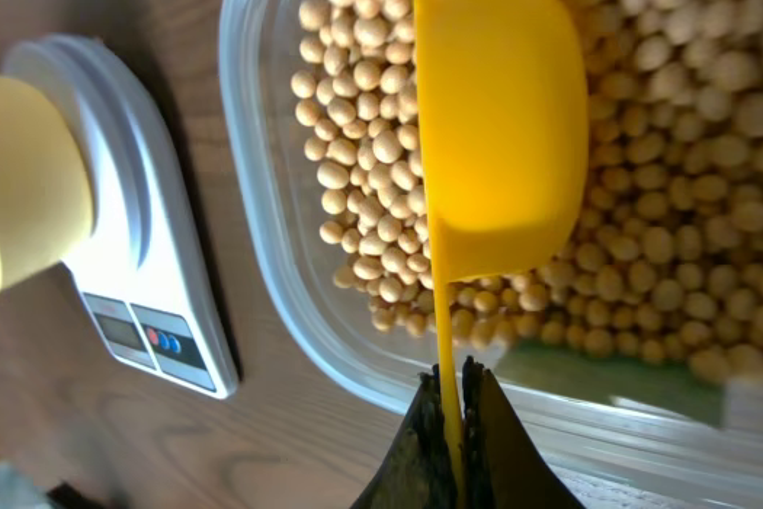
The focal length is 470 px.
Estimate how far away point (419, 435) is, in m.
0.07
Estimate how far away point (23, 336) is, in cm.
53.2
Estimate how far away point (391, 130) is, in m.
0.12
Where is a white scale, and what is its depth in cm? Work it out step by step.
Pixel: (137, 268)
Edges: (63, 35), (176, 382)
Size in the image = √((176 − 63)² + (382 − 35)²) = 365 px
Real size ≈ 21.7 cm
Distance from the camera = focal length × real size / size in the image = 470 × 21.7 / 365 = 27.9 cm
